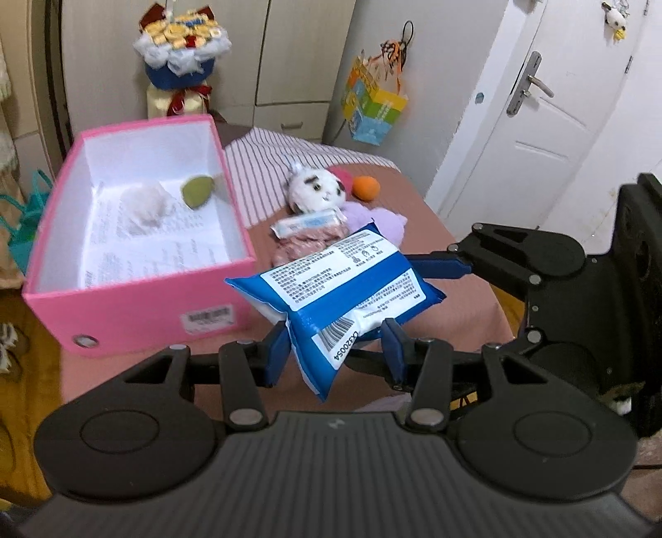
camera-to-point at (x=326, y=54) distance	1.028 m
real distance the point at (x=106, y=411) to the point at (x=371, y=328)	0.140 m
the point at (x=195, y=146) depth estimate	0.406 m
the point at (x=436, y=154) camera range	0.816 m
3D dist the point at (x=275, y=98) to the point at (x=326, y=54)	0.274 m
